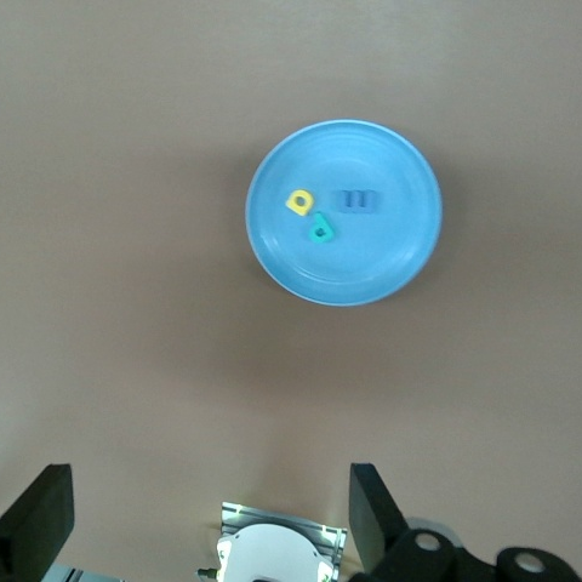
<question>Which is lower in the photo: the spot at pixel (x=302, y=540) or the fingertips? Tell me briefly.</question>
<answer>In the photo, the spot at pixel (x=302, y=540) appears lower than the fingertips.</answer>
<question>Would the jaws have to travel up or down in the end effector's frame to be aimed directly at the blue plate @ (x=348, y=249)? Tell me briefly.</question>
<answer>Move the gripper up.</answer>
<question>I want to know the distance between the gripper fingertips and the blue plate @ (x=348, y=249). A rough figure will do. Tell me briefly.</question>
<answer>39 cm in a straight line.</answer>
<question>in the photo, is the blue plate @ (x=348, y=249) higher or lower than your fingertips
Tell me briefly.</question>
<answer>In the photo, the blue plate @ (x=348, y=249) appears higher than the fingertips.</answer>
